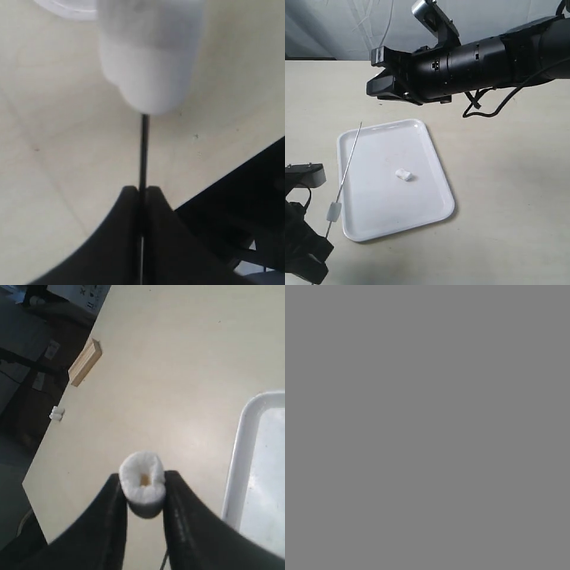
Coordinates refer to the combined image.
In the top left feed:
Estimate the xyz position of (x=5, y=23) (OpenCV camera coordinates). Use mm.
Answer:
(-57, -50, 120)

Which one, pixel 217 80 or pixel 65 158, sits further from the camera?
pixel 217 80

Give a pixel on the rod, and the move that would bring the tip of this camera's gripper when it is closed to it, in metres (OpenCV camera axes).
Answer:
[144, 143], offset (0.001, -0.026, 0.056)

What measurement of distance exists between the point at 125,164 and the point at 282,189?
0.624 feet

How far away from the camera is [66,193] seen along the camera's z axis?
0.541 feet

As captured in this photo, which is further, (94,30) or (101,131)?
(101,131)

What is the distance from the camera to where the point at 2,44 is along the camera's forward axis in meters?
0.122

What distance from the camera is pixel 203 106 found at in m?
0.187

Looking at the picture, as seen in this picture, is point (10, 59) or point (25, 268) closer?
point (10, 59)

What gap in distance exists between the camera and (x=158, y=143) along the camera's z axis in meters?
0.181

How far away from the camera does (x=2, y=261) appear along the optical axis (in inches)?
6.39

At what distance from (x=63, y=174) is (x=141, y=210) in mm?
72

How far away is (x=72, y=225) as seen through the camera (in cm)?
17.5

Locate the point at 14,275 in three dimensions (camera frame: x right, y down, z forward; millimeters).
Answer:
(-72, 75, 170)

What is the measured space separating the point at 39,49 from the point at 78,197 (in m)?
0.084

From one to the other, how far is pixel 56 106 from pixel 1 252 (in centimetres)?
8.5

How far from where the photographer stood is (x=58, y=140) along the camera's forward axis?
0.150 m

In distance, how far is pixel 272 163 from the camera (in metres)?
0.322
